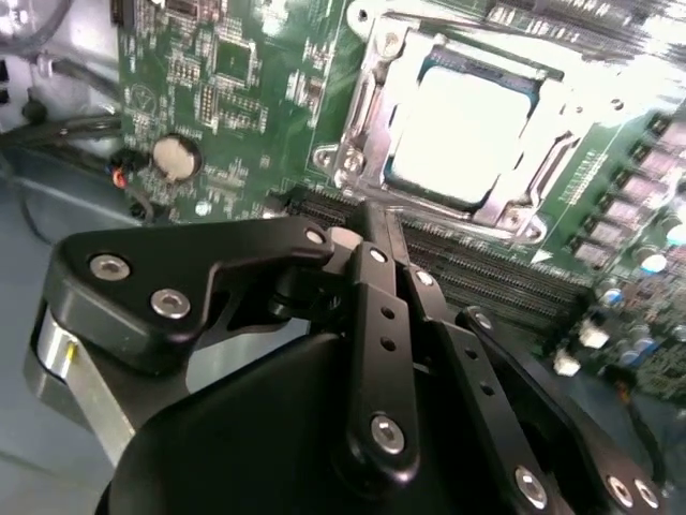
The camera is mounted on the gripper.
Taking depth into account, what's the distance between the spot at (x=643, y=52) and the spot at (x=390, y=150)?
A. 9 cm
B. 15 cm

A. 9 cm

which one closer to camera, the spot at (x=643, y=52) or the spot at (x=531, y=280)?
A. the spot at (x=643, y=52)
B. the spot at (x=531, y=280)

A. the spot at (x=643, y=52)

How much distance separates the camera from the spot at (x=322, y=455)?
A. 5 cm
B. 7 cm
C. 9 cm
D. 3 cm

B. 7 cm

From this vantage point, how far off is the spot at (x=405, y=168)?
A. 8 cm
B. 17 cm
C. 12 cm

B. 17 cm

